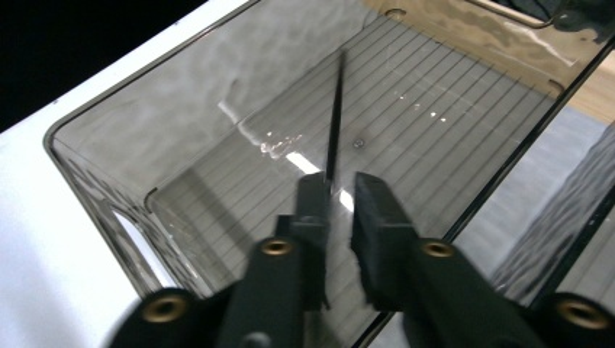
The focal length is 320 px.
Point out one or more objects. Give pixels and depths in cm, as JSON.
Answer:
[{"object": "black chopstick", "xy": [335, 123], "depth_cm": 21.8}]

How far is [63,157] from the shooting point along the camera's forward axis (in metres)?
0.14

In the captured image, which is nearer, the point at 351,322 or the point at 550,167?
the point at 351,322

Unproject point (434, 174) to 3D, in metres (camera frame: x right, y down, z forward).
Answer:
(0.078, 0.001, 0.193)

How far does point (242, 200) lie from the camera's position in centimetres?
20.0

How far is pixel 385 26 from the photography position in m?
0.26

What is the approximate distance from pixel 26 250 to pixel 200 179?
0.393 feet

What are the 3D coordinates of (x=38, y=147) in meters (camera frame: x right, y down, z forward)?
(-0.208, -0.021, 0.242)

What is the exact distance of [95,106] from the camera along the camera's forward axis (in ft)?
0.49

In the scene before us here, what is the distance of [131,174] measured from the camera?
0.19 m

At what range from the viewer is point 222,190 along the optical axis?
8.05 inches

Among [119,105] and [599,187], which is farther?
[119,105]

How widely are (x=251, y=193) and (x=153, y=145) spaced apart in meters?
0.07

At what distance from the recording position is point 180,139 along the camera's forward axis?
199 millimetres

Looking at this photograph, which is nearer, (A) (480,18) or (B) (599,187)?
(B) (599,187)

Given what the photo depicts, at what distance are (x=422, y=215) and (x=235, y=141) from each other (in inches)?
5.18

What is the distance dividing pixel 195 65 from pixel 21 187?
0.17 meters

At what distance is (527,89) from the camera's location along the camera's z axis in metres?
0.21
